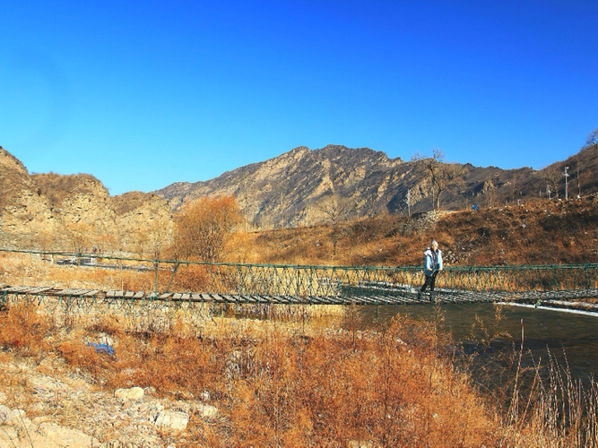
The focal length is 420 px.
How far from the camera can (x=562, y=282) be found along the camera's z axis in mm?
20135

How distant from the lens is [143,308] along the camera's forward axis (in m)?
10.2

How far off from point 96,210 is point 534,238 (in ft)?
114

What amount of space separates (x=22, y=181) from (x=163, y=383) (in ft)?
110

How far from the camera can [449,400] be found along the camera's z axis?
17.5 ft

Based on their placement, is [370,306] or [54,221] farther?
[54,221]

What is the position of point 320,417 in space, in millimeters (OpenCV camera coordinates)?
(254, 2314, 4990)

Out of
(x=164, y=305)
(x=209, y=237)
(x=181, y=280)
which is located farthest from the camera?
(x=209, y=237)

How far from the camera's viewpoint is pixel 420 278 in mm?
24515

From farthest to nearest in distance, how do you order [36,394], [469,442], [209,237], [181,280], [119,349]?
[209,237], [181,280], [119,349], [36,394], [469,442]

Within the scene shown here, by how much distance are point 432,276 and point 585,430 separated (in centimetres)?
693

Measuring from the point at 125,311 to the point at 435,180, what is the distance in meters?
40.8

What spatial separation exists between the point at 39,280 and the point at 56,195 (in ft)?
78.3

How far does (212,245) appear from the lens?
18636 millimetres

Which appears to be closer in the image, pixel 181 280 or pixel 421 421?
pixel 421 421

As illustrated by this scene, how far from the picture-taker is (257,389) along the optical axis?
584 centimetres

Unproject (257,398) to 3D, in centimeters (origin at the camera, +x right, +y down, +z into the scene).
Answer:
(-55, 234, 558)

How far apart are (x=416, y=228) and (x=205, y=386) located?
34.4m

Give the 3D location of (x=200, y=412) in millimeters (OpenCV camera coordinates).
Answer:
(-1251, 2393, 5259)

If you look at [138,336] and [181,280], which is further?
[181,280]

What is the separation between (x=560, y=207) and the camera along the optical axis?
30209 millimetres

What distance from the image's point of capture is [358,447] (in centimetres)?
445

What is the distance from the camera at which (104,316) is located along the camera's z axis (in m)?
10.2
